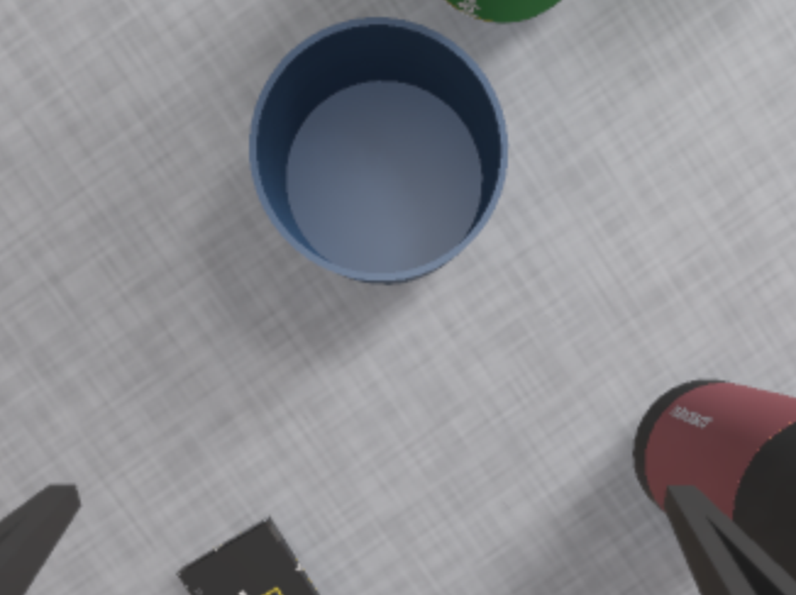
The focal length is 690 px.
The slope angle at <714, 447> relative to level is 90°.
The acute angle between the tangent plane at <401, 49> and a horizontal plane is 90°.
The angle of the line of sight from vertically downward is 1°.
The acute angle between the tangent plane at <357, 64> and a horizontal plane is 89°.
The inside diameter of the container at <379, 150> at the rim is 7.6 cm.
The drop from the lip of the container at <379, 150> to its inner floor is 5.2 cm.
